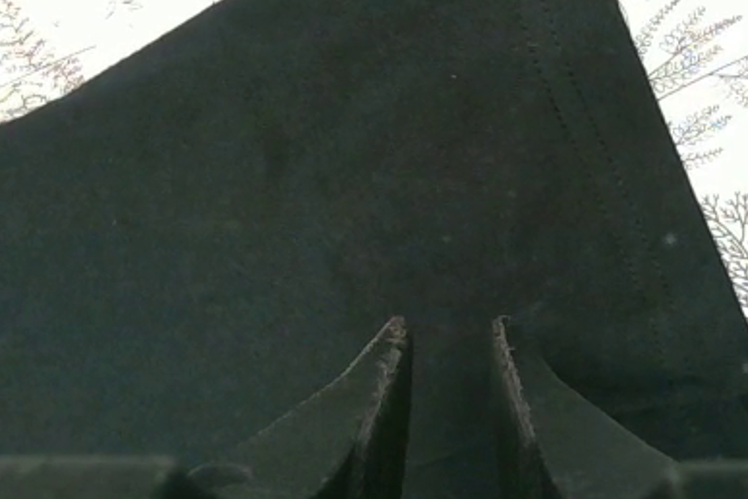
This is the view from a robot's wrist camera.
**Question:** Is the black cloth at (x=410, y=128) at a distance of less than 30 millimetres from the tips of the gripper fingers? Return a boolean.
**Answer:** false

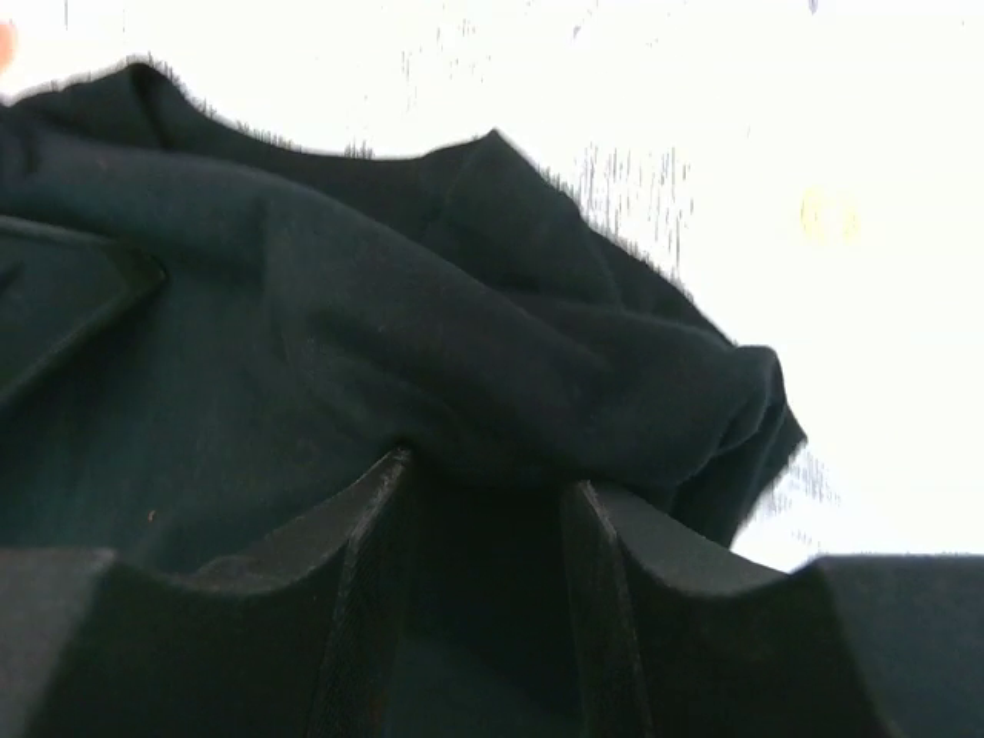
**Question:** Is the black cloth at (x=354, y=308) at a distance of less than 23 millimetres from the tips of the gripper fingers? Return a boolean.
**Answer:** false

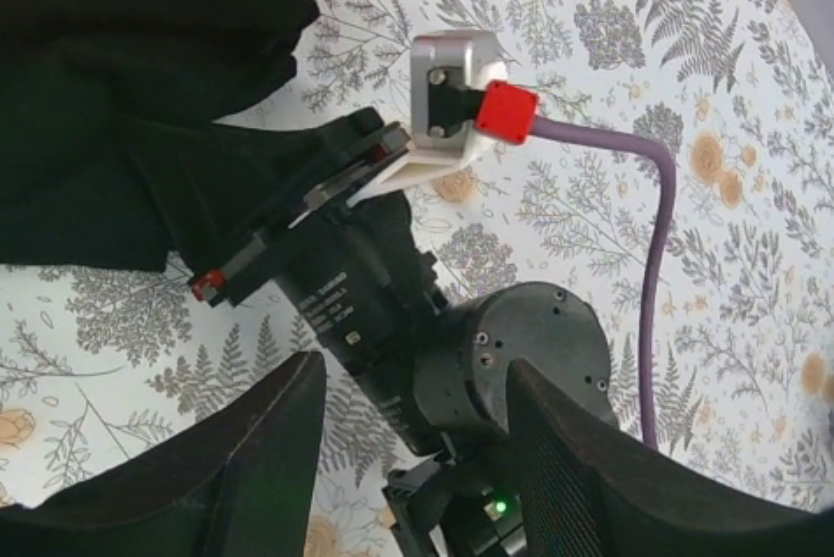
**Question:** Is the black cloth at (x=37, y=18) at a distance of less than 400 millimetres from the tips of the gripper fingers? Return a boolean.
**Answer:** true

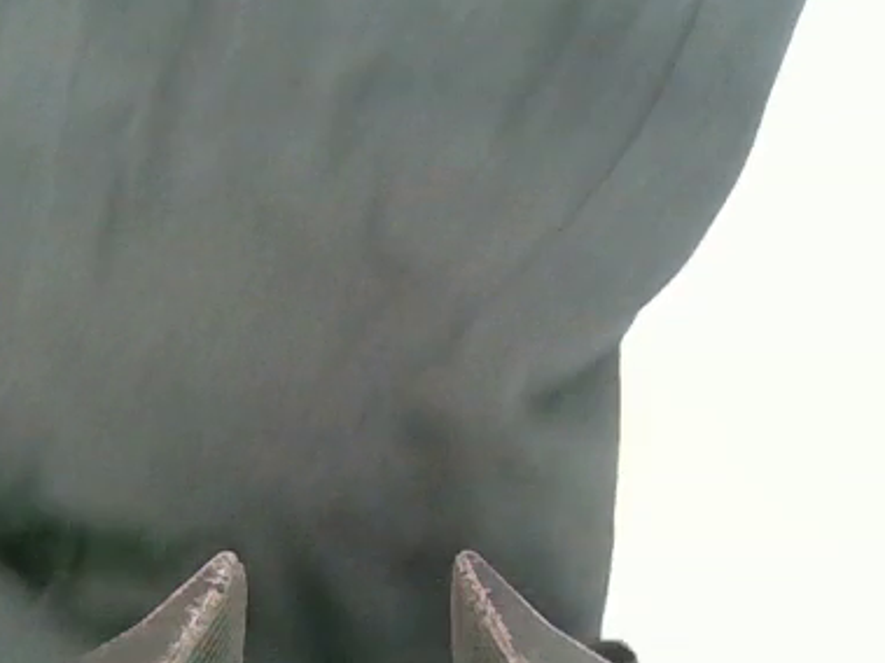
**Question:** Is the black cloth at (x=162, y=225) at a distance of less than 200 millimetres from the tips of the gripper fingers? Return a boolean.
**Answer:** true

